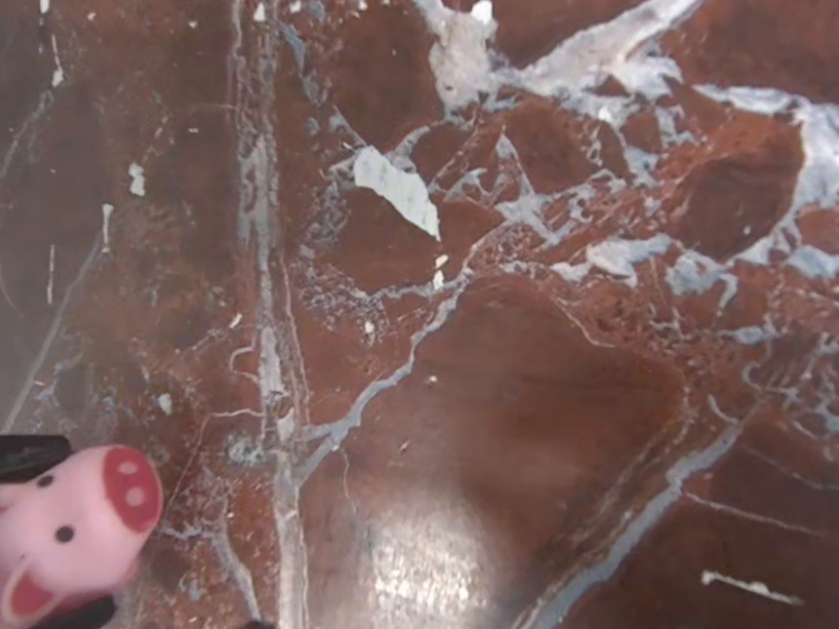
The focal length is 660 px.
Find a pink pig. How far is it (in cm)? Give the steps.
Location: (49, 547)
Edge pixels: (20, 483), (74, 603)
Span in pixels = √((74 - 20)² + (603 - 483)²) = 132 px
True span ≈ 2.4 cm
Depth = focal length · true span / span in pixels = 660 · 2.4 / 132 = 12.0 cm
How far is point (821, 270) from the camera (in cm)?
12.6
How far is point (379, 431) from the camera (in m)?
0.149
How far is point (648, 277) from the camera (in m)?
0.135
